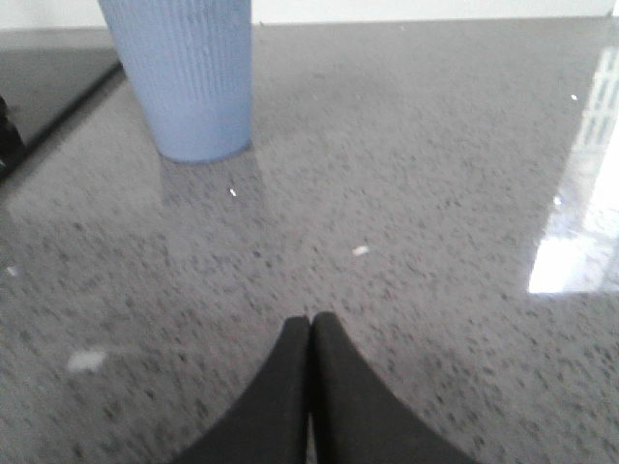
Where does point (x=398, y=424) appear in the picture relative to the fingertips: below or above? below
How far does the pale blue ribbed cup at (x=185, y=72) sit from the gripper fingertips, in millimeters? 166 millimeters
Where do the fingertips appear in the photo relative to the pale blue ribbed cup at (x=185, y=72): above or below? below
